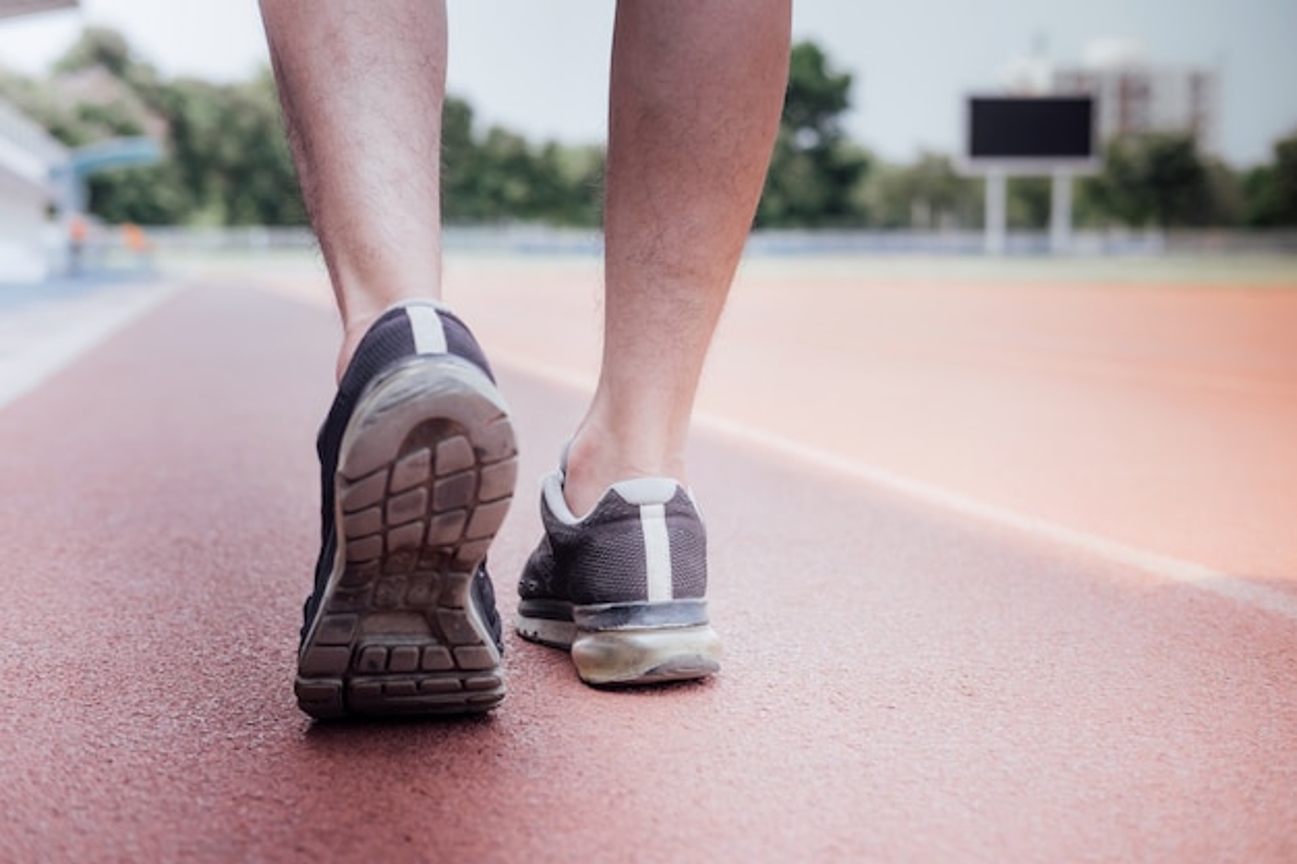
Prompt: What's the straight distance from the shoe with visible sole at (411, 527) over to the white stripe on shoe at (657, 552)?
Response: 0.24m.

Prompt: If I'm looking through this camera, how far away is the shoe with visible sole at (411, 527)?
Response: 1.12m.

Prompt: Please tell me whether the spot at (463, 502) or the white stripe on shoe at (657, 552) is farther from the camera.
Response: The white stripe on shoe at (657, 552).

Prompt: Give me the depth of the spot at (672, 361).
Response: 1.35m.

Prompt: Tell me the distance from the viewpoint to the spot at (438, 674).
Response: 1.18m.

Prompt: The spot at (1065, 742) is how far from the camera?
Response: 1.23m.

